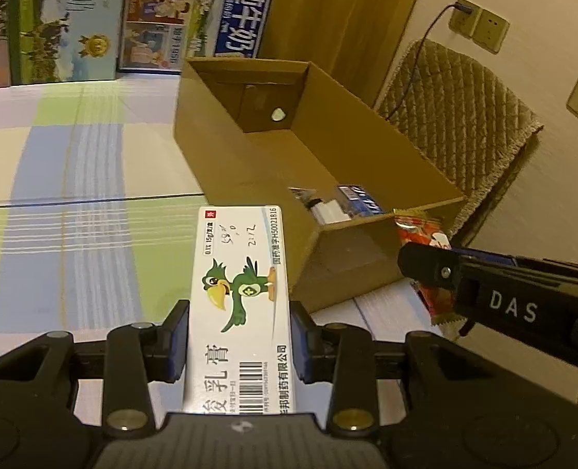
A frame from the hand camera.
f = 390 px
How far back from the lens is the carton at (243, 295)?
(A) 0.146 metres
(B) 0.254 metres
(A)
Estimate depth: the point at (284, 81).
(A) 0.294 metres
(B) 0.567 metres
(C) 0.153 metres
(B)
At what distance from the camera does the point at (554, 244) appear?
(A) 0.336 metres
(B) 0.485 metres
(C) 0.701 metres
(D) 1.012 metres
(C)
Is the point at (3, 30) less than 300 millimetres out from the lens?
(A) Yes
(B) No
(B)
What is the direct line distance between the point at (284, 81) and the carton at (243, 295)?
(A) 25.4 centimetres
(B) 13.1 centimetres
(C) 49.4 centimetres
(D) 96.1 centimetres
(C)
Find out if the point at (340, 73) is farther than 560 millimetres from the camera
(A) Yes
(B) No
(A)
